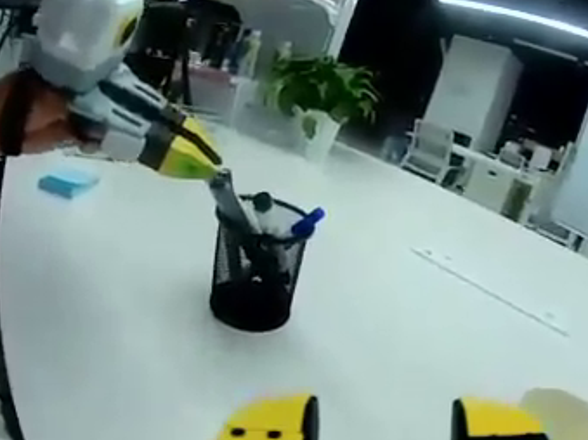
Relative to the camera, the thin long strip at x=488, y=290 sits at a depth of 49 centimetres.
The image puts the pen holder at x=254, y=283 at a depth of 30 centimetres.
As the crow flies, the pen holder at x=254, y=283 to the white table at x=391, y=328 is 16 centimetres.
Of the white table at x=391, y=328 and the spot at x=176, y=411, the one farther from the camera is the white table at x=391, y=328.
